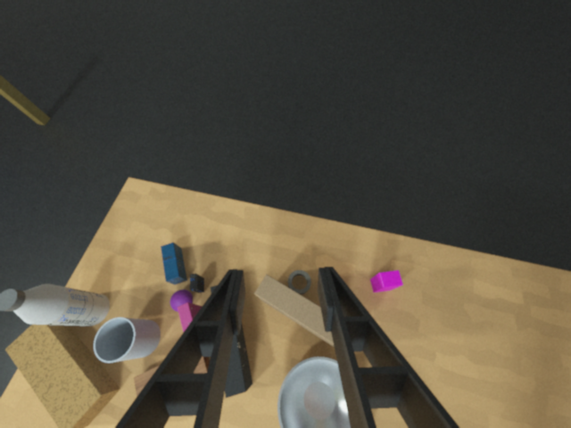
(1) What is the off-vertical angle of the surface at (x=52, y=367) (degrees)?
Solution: 90 degrees.
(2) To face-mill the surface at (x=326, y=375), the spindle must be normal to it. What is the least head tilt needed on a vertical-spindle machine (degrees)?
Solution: 36 degrees.
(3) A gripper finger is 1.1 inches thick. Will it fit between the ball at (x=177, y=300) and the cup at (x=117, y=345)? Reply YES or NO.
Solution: YES.
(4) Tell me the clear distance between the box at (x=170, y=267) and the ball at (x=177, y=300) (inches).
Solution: 0.8 inches.
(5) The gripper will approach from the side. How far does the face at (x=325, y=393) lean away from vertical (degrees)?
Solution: 90 degrees.
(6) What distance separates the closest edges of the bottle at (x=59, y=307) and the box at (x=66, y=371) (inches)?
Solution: 0.7 inches.
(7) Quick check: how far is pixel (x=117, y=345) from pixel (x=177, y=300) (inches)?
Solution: 5.2 inches.
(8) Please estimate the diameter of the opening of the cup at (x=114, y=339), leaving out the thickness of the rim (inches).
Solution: 2.5 inches.
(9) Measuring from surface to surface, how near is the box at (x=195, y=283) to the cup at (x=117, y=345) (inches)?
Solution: 3.8 inches.
